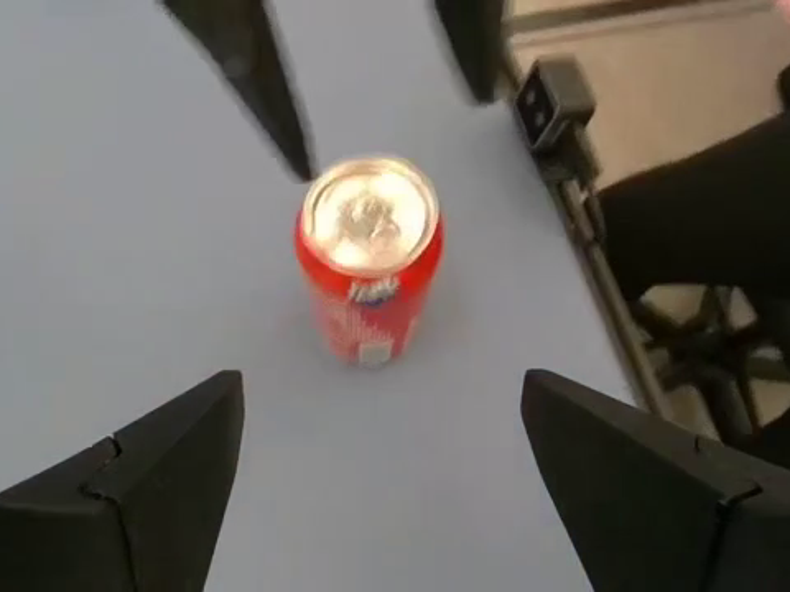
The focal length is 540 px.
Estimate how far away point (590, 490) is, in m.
0.083
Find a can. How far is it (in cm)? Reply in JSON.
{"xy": [367, 255], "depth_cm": 20.1}
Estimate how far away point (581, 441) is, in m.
0.084
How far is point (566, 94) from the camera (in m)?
0.325
